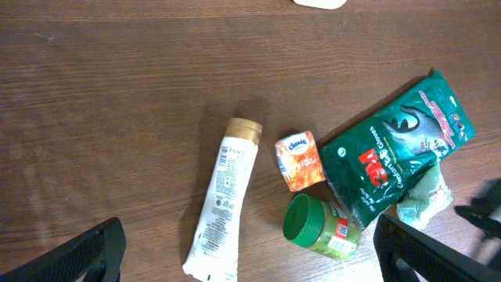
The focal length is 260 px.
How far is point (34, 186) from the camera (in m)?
0.300
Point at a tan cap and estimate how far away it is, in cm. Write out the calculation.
Position in the image: (243, 128)
Edges: (227, 125), (260, 134)
Span in pixels = √((260 − 227)² + (134 − 125)²) = 34 px
Actual span ≈ 4.5 cm
Depth = focal length × actual span / span in pixels = 260 × 4.5 / 34 = 34.4 cm
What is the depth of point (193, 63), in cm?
36.0
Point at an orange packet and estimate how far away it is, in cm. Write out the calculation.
Position in the image: (298, 157)
Edges: (291, 135), (306, 186)
Span in pixels = √((306 − 291)² + (186 − 135)²) = 53 px
Actual span ≈ 7.4 cm
Depth = focal length × actual span / span in pixels = 260 × 7.4 / 53 = 36.3 cm
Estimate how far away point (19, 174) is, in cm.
29.7
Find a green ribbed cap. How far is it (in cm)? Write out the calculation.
Position in the image: (303, 222)
Edges: (294, 242), (313, 198)
Span in pixels = √((313 − 294)² + (242 − 198)²) = 48 px
Actual span ≈ 6.1 cm
Depth = focal length × actual span / span in pixels = 260 × 6.1 / 48 = 33.0 cm
